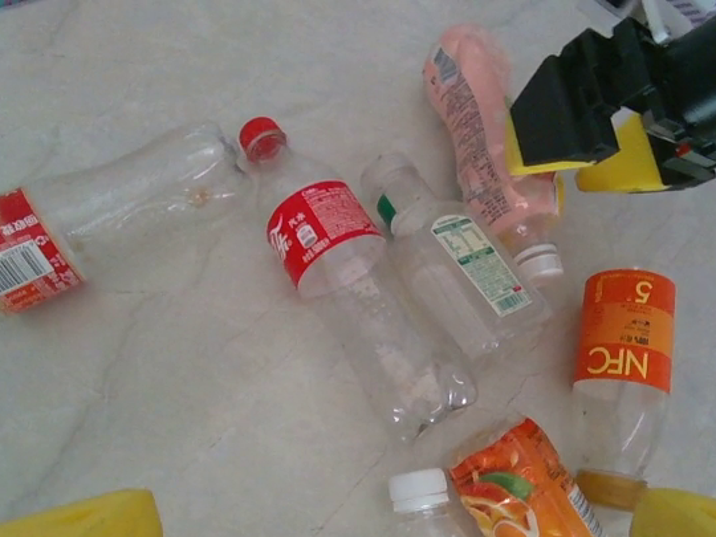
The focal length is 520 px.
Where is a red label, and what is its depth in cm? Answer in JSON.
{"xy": [325, 234], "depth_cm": 30.9}
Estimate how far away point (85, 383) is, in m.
0.31
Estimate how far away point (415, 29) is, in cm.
46.8
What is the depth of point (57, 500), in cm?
28.4
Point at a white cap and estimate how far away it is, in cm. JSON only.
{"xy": [419, 491], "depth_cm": 28.2}
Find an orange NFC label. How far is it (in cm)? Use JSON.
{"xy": [621, 363], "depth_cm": 31.9}
